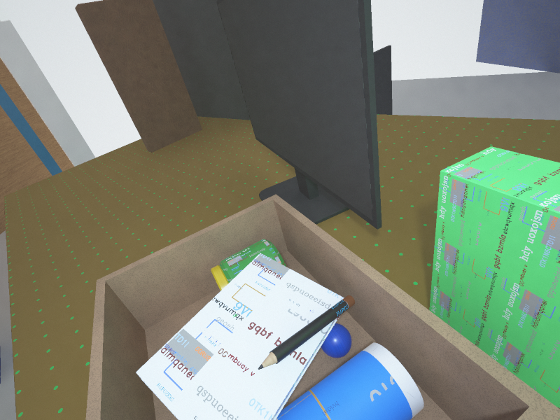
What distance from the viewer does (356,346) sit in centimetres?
36.5

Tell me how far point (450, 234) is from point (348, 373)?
0.557 feet

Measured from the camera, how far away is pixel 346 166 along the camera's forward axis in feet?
1.384

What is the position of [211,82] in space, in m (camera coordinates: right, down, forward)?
(-0.365, -0.672, 1.512)

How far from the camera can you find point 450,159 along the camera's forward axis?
68.8 cm

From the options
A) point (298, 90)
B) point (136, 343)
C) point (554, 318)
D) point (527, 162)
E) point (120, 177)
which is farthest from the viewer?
point (120, 177)

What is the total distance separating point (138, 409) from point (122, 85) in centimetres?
126.9

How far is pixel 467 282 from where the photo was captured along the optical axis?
291 mm

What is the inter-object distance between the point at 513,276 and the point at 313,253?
23.7 centimetres

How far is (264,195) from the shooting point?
73.3 centimetres

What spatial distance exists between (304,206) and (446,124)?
55.2 cm

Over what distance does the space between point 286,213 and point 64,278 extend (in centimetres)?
55.6

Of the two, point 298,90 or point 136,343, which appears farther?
point 298,90

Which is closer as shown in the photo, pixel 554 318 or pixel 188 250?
pixel 554 318

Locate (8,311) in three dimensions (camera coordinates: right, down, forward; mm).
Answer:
(-1817, 682, 1915)

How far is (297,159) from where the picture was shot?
60.1 centimetres

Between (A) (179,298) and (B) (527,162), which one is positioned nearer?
(B) (527,162)

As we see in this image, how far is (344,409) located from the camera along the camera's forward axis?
25.1 centimetres

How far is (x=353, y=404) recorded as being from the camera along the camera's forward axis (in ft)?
0.828

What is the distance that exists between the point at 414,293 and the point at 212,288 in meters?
0.324

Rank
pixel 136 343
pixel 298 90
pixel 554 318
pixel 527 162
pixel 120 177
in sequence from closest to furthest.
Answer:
pixel 554 318
pixel 527 162
pixel 136 343
pixel 298 90
pixel 120 177

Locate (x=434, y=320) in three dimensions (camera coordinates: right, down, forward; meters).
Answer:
(0.134, 0.096, 0.248)

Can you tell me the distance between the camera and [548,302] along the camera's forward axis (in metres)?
0.221
